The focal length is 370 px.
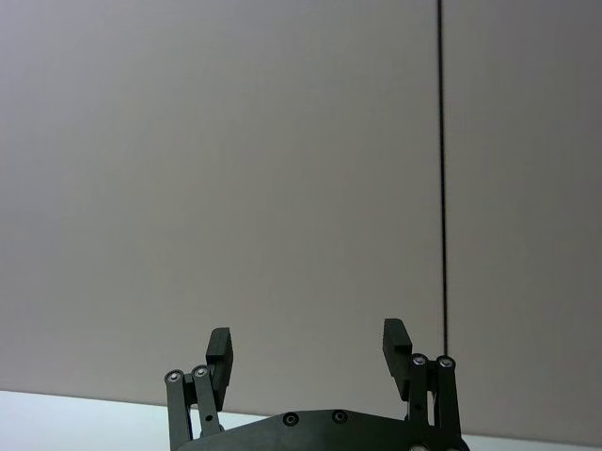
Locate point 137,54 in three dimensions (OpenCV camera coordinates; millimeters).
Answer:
(-166, -178, 379)

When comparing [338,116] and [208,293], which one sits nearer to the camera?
[338,116]

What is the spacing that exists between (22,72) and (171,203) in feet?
0.72

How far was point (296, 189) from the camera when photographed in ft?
1.25

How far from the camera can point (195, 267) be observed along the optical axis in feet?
1.47

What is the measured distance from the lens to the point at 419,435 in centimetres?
9.7

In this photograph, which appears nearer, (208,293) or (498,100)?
(498,100)

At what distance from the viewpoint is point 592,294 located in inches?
13.28

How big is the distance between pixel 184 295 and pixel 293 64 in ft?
0.99

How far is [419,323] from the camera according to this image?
393 millimetres

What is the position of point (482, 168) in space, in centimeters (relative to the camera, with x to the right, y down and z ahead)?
(16.4, -5.1, 33.1)

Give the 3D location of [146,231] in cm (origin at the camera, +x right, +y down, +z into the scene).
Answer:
(-18.5, 0.7, 44.9)

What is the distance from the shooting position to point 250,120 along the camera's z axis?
1.224 feet

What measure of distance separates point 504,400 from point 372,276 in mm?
197

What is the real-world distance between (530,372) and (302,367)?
24.6 centimetres

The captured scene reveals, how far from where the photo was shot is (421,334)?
0.40 meters

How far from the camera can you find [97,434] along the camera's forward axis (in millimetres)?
491

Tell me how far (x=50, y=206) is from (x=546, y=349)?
1.939 feet

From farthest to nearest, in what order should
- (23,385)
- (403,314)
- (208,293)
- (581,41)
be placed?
(23,385) > (208,293) > (403,314) > (581,41)

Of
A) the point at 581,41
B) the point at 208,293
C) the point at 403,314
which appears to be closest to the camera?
the point at 581,41

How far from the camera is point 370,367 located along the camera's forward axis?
0.43m

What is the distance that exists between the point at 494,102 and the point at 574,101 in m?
0.06

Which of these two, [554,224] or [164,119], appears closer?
[554,224]
